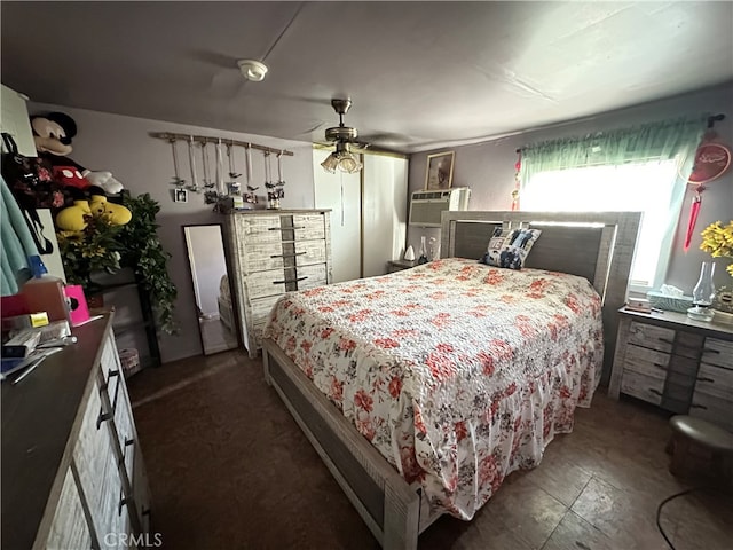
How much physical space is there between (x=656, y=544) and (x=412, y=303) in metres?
1.56

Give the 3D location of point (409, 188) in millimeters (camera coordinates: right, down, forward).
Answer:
(625, -1259, 4273)

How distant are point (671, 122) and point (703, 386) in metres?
1.77

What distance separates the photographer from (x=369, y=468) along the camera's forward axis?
1.27m

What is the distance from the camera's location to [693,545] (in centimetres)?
127

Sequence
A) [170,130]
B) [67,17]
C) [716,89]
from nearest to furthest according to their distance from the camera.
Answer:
[67,17] → [716,89] → [170,130]

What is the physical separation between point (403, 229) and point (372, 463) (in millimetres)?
3560

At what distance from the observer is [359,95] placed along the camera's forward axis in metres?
1.96

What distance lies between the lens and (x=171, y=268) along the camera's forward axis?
276 cm

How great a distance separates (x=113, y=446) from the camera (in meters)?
1.01

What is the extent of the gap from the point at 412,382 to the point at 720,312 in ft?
7.26

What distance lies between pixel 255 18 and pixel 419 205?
3003 mm

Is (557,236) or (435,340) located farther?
(557,236)

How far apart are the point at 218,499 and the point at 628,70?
319cm

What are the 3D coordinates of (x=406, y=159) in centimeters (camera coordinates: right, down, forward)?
(56, -163, 417)

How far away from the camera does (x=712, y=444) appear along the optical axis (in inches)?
57.7

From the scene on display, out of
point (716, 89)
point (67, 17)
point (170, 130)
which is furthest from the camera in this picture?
point (170, 130)

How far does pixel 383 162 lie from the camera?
3.98 metres

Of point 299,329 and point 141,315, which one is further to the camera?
point 141,315

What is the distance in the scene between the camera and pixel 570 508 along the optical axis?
1432 mm

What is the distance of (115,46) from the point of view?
135cm

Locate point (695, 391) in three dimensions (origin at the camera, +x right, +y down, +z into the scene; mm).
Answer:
(2064, 729, 1840)

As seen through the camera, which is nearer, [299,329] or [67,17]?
[67,17]
